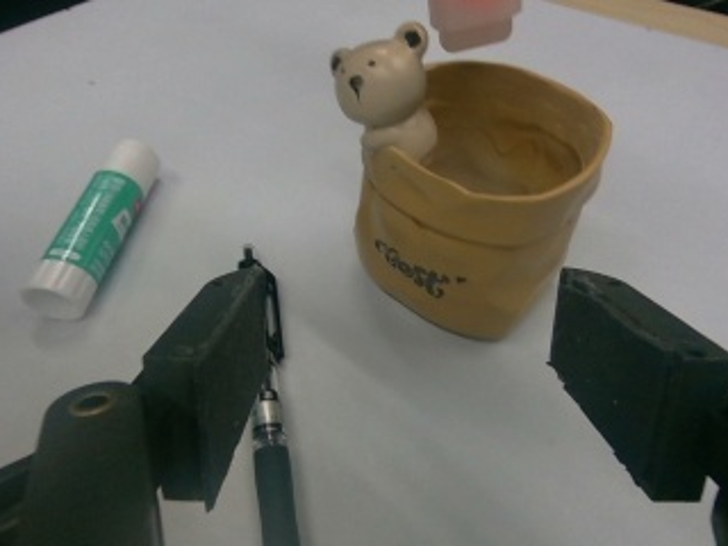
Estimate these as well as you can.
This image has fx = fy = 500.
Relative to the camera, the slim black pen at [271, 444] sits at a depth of 163 mm.
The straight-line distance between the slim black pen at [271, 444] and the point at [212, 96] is 244 mm.
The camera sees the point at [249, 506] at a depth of 161 mm.
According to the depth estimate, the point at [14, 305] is 221 mm from the camera.
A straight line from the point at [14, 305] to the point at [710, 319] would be 295 mm long.
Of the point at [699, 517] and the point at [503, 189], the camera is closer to the point at [699, 517].
